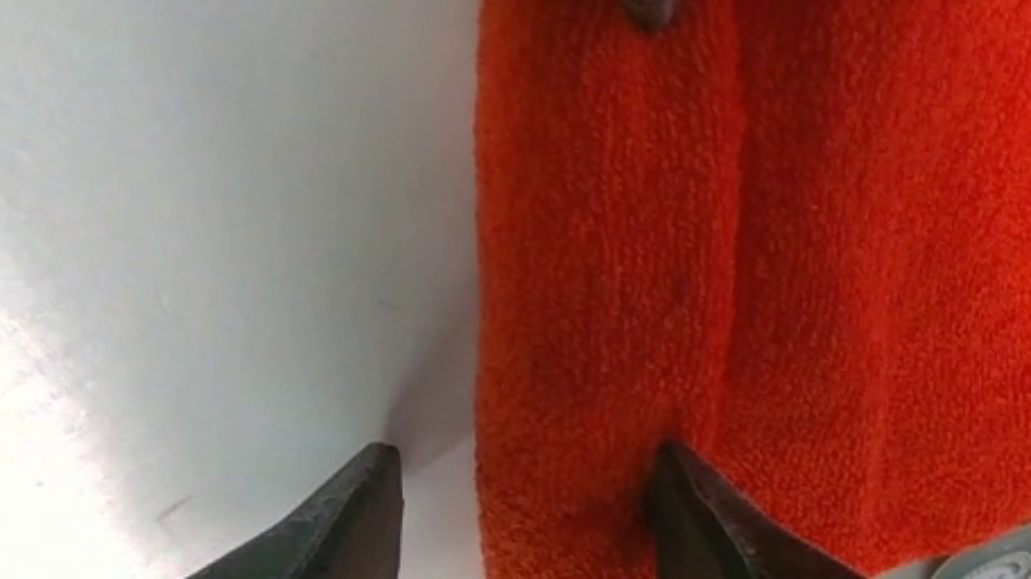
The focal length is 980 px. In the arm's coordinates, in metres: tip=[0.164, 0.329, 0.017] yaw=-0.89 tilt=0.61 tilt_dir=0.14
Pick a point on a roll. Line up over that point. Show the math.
Roll: at (568, 555)
Spot straight below the gripper: (526, 459)
Offset right in the image ≈ 0.002 m
Offset up in the image ≈ -0.009 m
Image right, in the arm's axes = (cos(yaw), sin(yaw)) = (cos(-0.89), sin(-0.89)) = (0.629, -0.777)
Image up, in the arm's axes = (-sin(yaw), cos(yaw)) = (0.777, 0.629)
Move = offset right × image right + offset up × image up = 0.002 × (0.629, -0.777) + (-0.009) × (0.777, 0.629) = (-0.006, -0.007) m
New position = tip + move = (0.164, 0.329) + (-0.006, -0.007) = (0.158, 0.322) m
Length of the move = √((-0.006)² + (-0.007)²) = 0.009 m
Lined up before moving (within 0.02 m)? 0.009 < 0.02, so yes
